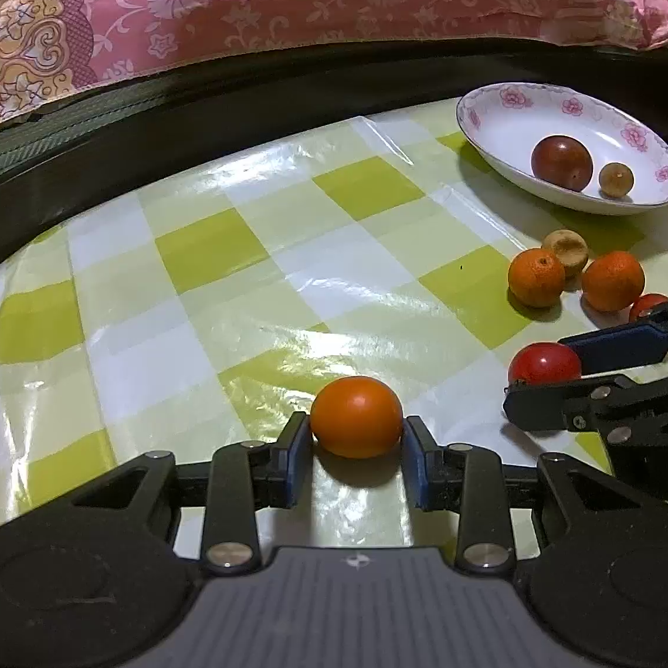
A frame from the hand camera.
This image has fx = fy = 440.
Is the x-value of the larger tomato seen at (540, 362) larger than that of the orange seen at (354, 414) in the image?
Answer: Yes
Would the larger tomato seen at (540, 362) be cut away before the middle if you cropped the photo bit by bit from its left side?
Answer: No
